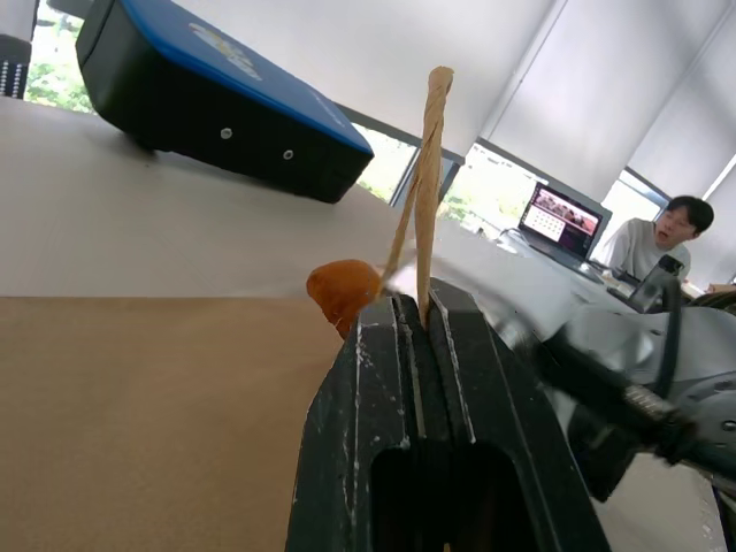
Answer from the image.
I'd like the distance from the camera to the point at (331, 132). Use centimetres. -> 57.3 centimetres
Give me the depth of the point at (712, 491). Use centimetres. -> 42.8 centimetres
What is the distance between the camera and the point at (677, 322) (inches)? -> 9.7 inches
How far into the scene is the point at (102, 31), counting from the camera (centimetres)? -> 47.9 centimetres
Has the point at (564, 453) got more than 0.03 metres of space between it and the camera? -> Yes
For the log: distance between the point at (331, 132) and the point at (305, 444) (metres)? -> 0.553 metres
